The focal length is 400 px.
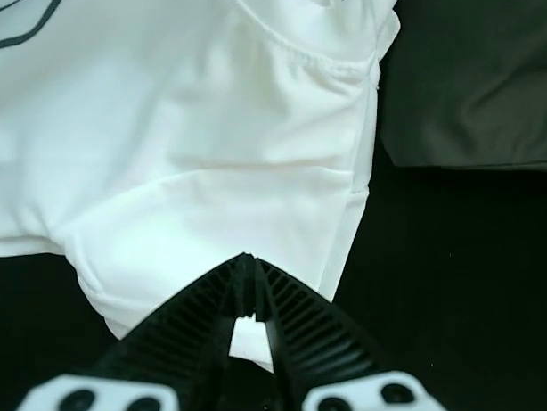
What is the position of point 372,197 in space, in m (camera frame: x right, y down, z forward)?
(0.049, -0.004, 0.199)

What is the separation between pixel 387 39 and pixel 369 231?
3.50 inches

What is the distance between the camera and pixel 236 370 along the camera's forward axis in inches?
8.34

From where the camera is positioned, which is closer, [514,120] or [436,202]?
[514,120]

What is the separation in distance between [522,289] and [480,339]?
3.4cm

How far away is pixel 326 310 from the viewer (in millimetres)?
104

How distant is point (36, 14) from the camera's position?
6.81 inches

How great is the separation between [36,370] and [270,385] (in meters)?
0.121

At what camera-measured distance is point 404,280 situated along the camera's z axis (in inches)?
8.14

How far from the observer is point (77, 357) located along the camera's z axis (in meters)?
0.208

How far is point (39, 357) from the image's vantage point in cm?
20.7

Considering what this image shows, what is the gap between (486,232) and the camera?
204 mm

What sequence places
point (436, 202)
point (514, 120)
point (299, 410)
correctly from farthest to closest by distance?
point (436, 202) → point (514, 120) → point (299, 410)

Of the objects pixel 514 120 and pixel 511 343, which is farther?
pixel 511 343

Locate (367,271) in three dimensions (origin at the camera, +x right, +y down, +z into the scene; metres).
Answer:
(0.048, 0.034, 0.205)

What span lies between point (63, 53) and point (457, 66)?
163 mm

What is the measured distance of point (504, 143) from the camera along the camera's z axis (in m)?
0.163

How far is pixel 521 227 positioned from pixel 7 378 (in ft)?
0.904

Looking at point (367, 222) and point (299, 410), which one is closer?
point (299, 410)

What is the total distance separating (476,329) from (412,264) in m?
0.052

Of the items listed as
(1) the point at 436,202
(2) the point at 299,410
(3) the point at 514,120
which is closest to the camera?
(2) the point at 299,410

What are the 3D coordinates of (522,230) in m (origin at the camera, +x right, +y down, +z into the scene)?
(0.127, 0.013, 0.204)

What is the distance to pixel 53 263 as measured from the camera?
199 millimetres
